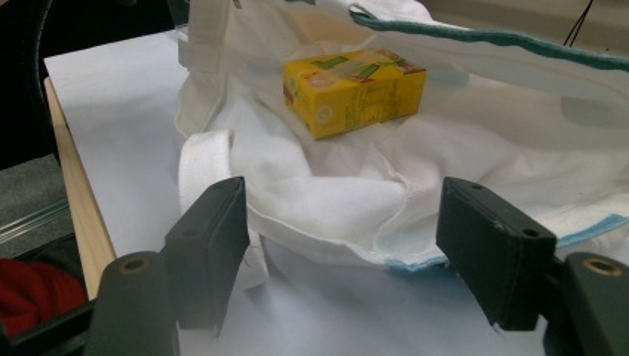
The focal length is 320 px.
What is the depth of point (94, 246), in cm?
21.8
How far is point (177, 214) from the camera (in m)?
0.22
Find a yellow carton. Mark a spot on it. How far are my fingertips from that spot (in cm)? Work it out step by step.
Where the fingertips would meet: at (339, 196), depth: about 11.2 cm
Yellow carton: at (355, 89), depth: about 24.0 cm
Forward = object depth - fingertip depth = 24.0 - 11.2 = 12.8 cm
Right of the fingertips: about 2.2 cm
Down from the fingertips: about -7.2 cm
Distance = sqrt(forward^2 + right^2 + down^2) = sqrt(12.8^2 + 2.2^2 + (-7.2)^2) = 14.8 cm
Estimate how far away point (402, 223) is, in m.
0.15
